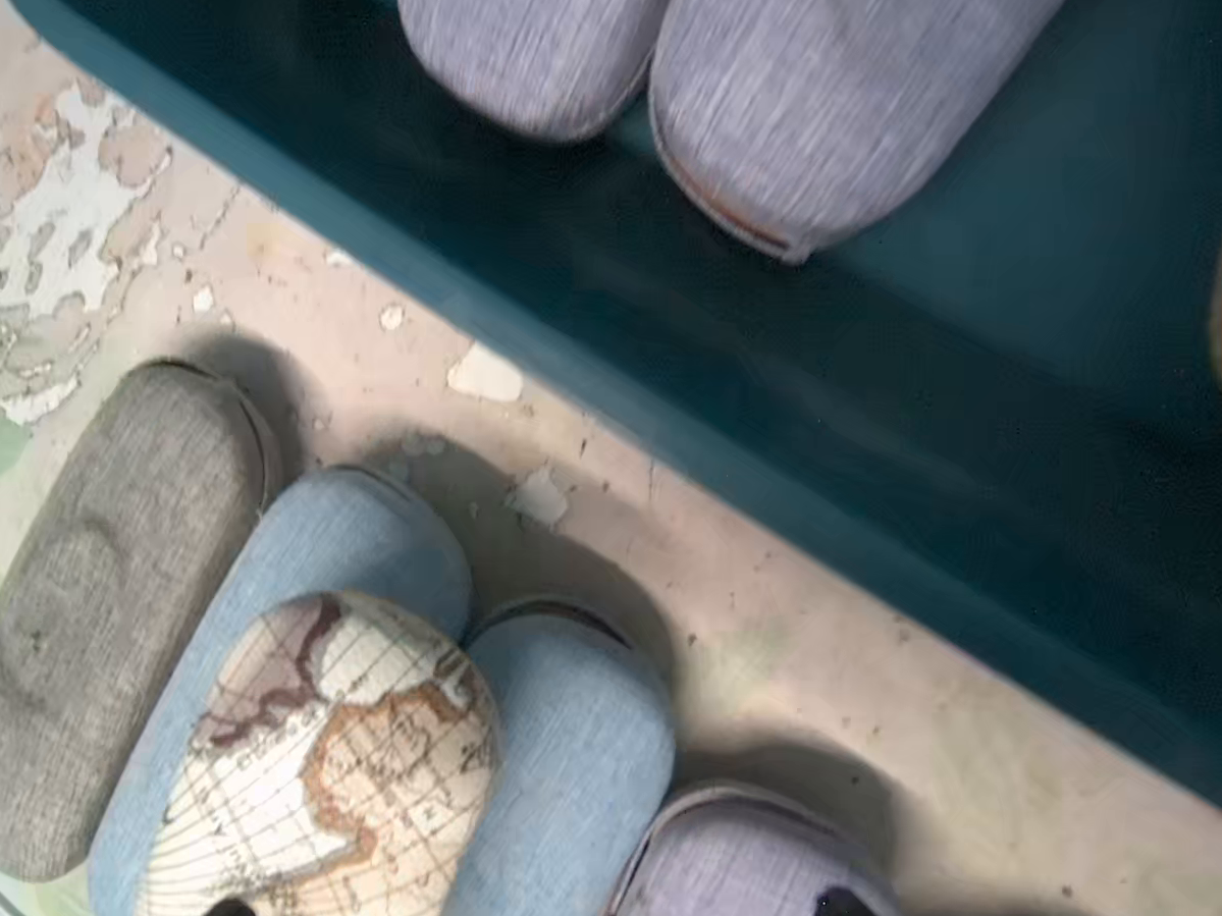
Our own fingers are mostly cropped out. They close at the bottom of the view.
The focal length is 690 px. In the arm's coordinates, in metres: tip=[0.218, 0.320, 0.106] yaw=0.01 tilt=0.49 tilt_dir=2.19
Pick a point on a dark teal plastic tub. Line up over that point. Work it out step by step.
Dark teal plastic tub: at (946, 399)
Going straight down, the gripper lands at: (599, 738)
Offset right in the picture ≈ 0.073 m
Offset up in the picture ≈ 0.072 m
Picture right, in the arm's axes = (cos(yaw), sin(yaw)) = (cos(0.01), sin(0.01)) = (1.000, 0.010)
Picture up, in the arm's axes = (-sin(yaw), cos(yaw)) = (-0.010, 1.000)
Move = offset right × picture right + offset up × picture up = 0.073 × (1.000, 0.010) + 0.072 × (-0.010, 1.000) = (0.072, 0.073) m
New position = tip + move = (0.218, 0.320) + (0.072, 0.073) = (0.290, 0.393) m
Distance to move = √(0.072² + 0.073²) = 0.103 m
Lined up before moving (within 0.02 m)? 0.103 ≥ 0.02, so no
